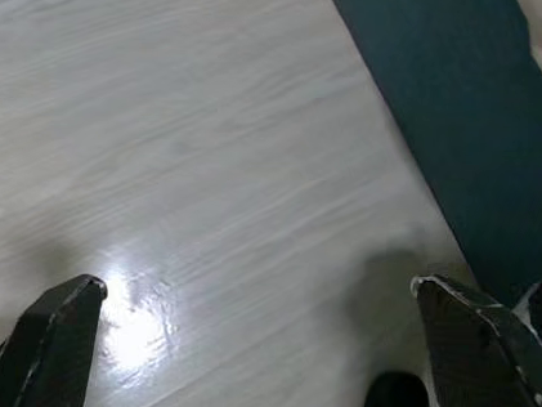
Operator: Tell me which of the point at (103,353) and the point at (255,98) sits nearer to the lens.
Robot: The point at (103,353).
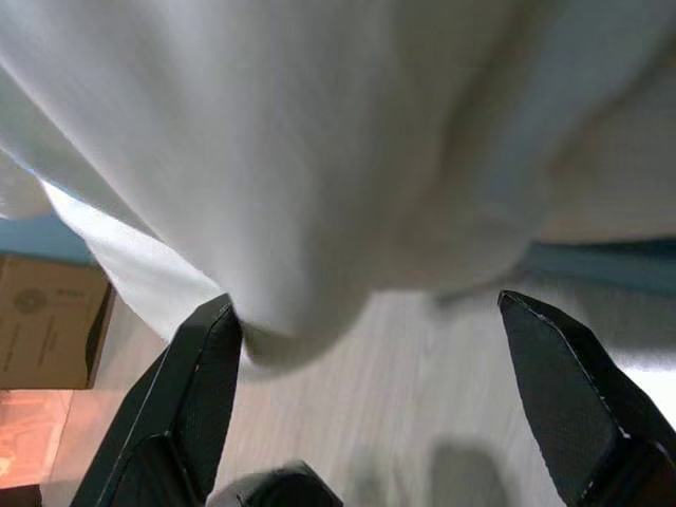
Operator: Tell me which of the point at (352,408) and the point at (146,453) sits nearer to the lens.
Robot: The point at (146,453).
